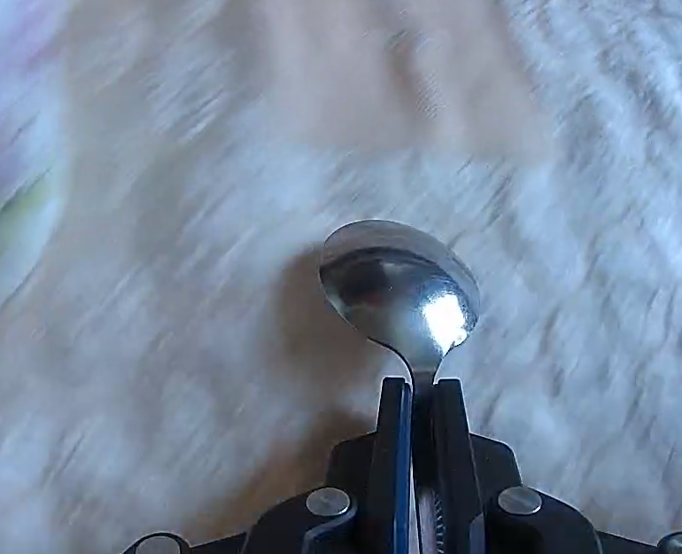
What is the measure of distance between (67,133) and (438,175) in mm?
113

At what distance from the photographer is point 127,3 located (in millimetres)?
162

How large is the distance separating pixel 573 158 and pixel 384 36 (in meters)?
0.081

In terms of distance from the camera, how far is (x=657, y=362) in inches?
6.11

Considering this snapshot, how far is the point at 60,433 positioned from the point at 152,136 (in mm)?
84

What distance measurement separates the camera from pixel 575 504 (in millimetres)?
132

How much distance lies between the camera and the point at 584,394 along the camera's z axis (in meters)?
0.146

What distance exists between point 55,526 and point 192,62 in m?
0.136

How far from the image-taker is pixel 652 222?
0.178 meters

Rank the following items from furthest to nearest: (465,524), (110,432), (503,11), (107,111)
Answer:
(503,11) > (107,111) > (110,432) > (465,524)

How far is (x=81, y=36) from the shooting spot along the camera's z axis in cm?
15.5

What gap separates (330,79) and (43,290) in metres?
0.107

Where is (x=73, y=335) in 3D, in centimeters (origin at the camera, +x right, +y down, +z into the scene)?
(-6.6, 1.4, 12.3)

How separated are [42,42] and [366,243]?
9.1 cm

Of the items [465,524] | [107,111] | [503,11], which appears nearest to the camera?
[465,524]

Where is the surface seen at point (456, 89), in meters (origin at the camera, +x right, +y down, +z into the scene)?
(0.039, -0.065, 0.179)

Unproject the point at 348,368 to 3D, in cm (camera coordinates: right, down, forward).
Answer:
(0.2, 2.3, 13.5)

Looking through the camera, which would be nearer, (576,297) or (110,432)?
(110,432)

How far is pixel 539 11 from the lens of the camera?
0.207 m

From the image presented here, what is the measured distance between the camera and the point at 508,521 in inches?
2.76

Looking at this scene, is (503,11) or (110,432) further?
(503,11)

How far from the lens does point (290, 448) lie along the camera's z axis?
4.88 inches
